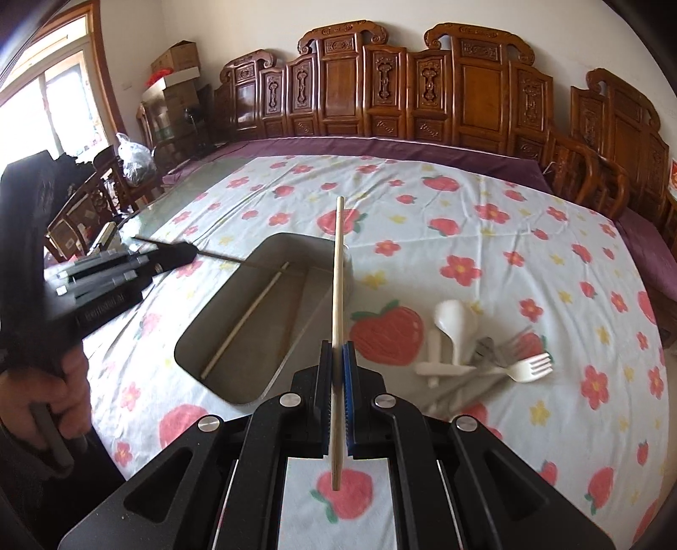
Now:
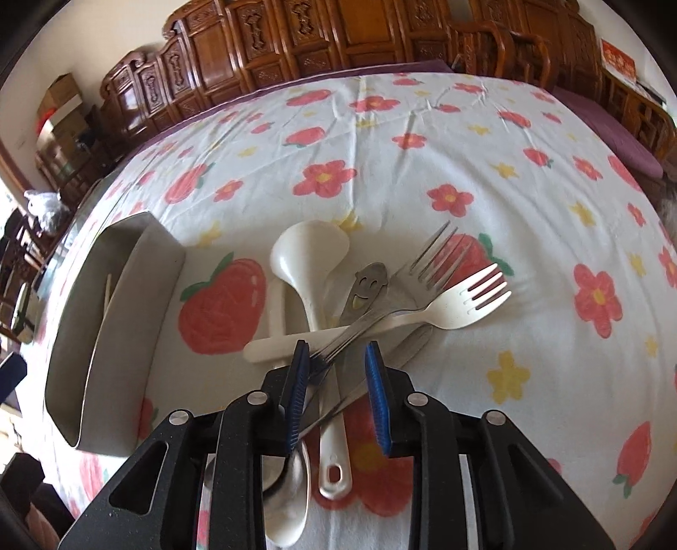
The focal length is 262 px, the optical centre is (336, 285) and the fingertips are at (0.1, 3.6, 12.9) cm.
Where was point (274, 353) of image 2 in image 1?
[434, 371]
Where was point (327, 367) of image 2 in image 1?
[459, 386]
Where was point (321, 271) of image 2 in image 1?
[465, 334]
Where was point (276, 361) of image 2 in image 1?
[432, 377]
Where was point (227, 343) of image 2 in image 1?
[393, 359]
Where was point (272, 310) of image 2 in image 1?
[432, 347]
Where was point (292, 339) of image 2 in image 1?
[444, 366]
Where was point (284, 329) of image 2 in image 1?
[439, 359]
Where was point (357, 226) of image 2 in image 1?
[481, 311]
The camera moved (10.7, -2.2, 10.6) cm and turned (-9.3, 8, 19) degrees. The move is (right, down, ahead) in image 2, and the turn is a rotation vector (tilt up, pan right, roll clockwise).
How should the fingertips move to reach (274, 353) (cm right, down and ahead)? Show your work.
Same point in image 1: (434, 371)
Lens distortion: too large to triangulate
Depth ≈ 13.5 cm
Right of the camera ≈ -3.4 cm
Down from the camera ≈ 3.6 cm
From the fingertips = (right, down, depth) − fingertips = (-3.4, 3.6, 13.5) − (0.1, 3.6, 12.9) = (-3.5, 0.0, 0.6) cm
Is that point where the fingertips would close? maybe
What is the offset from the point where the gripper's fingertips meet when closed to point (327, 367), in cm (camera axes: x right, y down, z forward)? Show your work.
Same point in image 1: (459, 386)
Lens distortion: too large to triangulate
Depth ≈ 13.2 cm
Right of the camera ≈ -0.5 cm
Down from the camera ≈ 4.3 cm
From the fingertips = (right, down, depth) − fingertips = (-0.5, 4.3, 13.2) − (0.1, 3.6, 12.9) = (-0.6, 0.7, 0.3) cm
Is that point where the fingertips would close? yes
